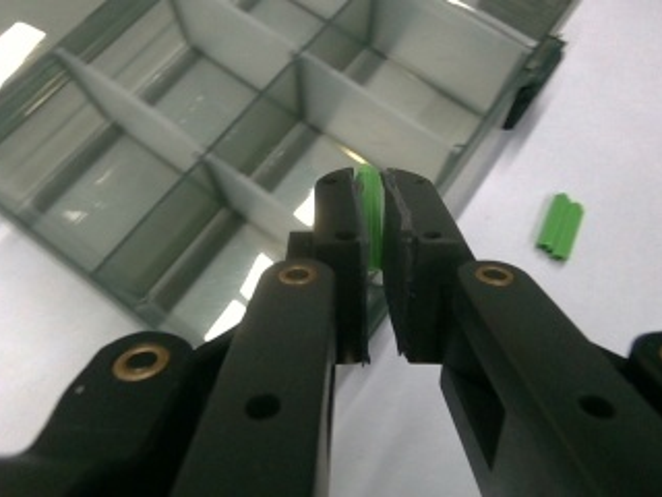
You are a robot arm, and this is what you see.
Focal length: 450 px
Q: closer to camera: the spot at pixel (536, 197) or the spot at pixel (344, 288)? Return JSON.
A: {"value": "spot at pixel (344, 288)"}
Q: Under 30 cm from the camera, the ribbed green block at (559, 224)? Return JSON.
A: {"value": true}
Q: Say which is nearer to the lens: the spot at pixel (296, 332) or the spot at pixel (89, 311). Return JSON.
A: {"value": "spot at pixel (296, 332)"}
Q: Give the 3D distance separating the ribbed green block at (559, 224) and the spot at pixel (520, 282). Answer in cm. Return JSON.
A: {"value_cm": 11.6}
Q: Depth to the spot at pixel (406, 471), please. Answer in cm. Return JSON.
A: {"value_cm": 14.9}
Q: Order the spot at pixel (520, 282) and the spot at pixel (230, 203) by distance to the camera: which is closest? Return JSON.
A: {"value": "spot at pixel (520, 282)"}
